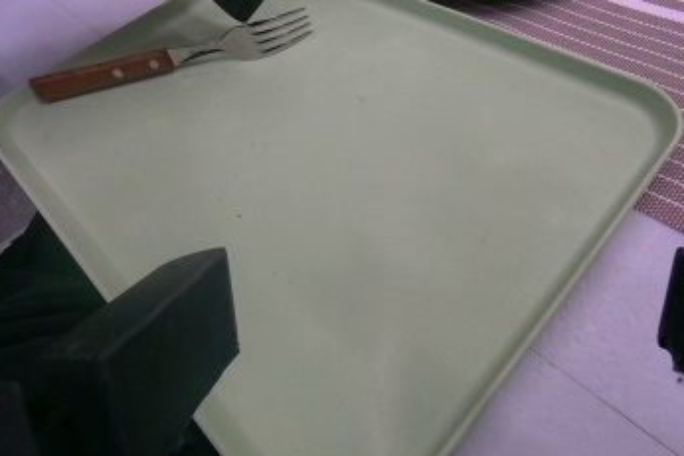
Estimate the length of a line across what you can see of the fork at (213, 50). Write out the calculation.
Actual span ≈ 19.8 cm
Endpoints: (39, 96), (309, 25)
Span in the image = √((309 − 39)² + (96 − 25)²) = 279 px
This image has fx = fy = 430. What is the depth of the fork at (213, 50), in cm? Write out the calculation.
Depth = focal length × actual span / span in the image = 430 × 19.8 / 279 = 30.5 cm
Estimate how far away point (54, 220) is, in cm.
23.7
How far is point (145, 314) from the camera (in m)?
0.06
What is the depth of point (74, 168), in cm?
27.0
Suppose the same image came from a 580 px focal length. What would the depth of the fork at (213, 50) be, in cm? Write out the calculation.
Depth = focal length × actual span / span in the image = 580 × 19.8 / 279 = 41.2 cm
